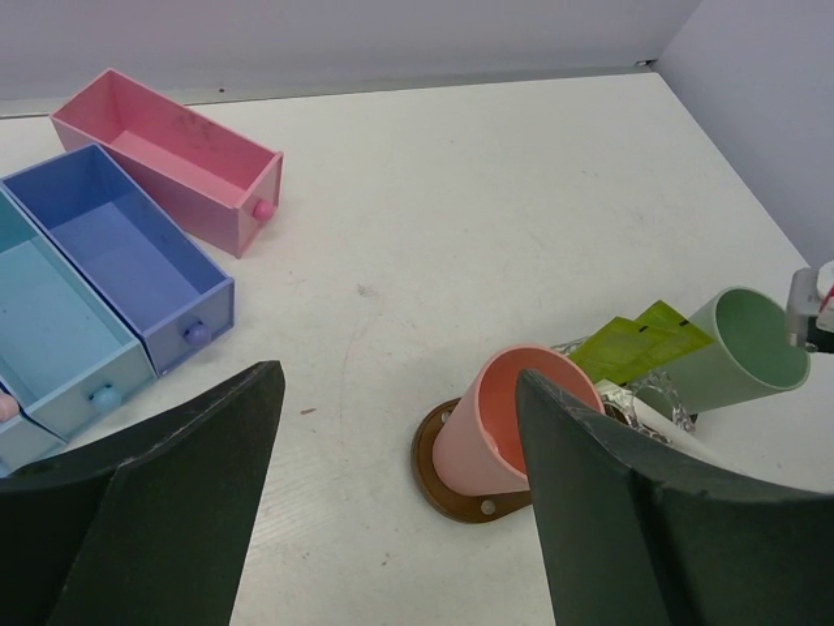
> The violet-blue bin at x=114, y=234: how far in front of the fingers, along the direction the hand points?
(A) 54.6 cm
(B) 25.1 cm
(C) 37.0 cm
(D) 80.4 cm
B
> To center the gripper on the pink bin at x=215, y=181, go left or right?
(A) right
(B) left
B
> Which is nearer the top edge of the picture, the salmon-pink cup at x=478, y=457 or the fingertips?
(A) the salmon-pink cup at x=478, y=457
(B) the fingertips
B
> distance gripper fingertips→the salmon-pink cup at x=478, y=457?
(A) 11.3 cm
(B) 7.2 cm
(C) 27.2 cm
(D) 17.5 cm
D
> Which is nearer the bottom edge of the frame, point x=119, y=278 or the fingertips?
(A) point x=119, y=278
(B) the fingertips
B
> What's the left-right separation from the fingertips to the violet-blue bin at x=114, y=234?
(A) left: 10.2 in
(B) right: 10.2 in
A
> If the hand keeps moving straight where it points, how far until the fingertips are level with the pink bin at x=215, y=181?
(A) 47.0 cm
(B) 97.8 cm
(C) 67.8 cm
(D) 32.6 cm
D
